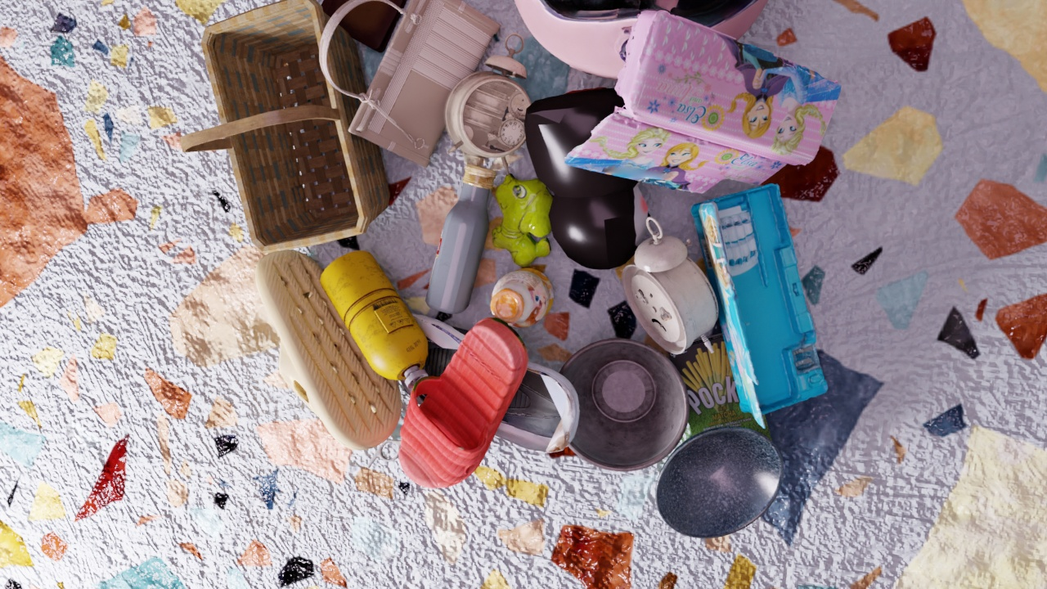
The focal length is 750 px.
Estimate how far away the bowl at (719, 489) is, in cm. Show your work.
Edge pixels: (658, 480), (780, 480)
Real span ≈ 12.8 cm
Apparent span = 780 - 658 = 122 px
Distance = focal length * real span / apparent span = 750 * 12.8 / 122 = 78.7 cm
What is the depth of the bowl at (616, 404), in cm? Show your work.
Edge pixels: (623, 339), (623, 471)
Real span ≈ 14.5 cm
Apparent span = 471 - 339 = 132 px
Distance = focal length * real span / apparent span = 750 * 14.5 / 132 = 82.4 cm
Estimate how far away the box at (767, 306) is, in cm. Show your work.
Edge pixels: (731, 193), (785, 407)
Real span ≈ 22.1 cm
Apparent span = sqrt((785 - 731)^2 + (407 - 193)^2) = 221 px
Distance = focal length * real span / apparent span = 750 * 22.1 / 221 = 75.0 cm
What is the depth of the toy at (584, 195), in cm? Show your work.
Edge pixels: (568, 92), (607, 268)
Real span ≈ 18.5 cm
Apparent span = sqrt((607 - 568)^2 + (268 - 92)^2) = 180 px
Distance = focal length * real span / apparent span = 750 * 18.5 / 180 = 77.1 cm
